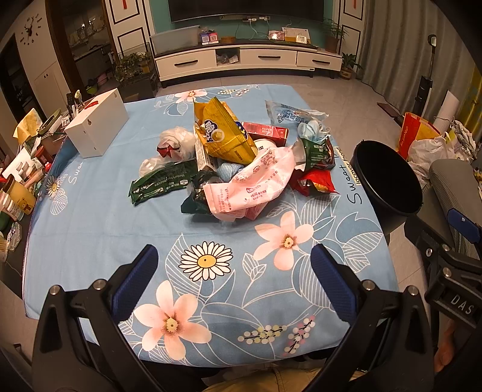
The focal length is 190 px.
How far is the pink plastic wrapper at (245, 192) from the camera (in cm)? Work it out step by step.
True size ≈ 12.7 cm
Endpoints: (211, 212), (295, 163)
Size in the image = √((295 - 211)² + (212 - 163)²) = 97 px
Depth = focal length · true size / size in the image = 190 · 12.7 / 97 = 24.9 cm
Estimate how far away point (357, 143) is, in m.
0.994
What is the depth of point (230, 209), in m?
0.216
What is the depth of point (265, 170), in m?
0.242
